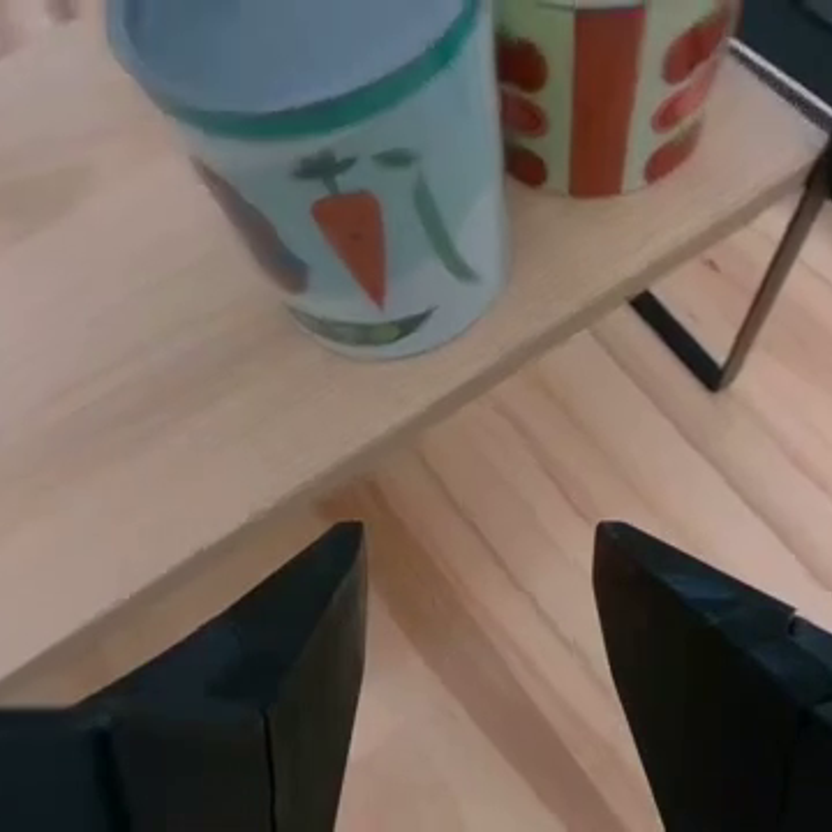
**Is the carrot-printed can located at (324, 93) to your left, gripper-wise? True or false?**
True

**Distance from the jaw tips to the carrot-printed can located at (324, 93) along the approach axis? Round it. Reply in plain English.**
1 inch along the approach axis.

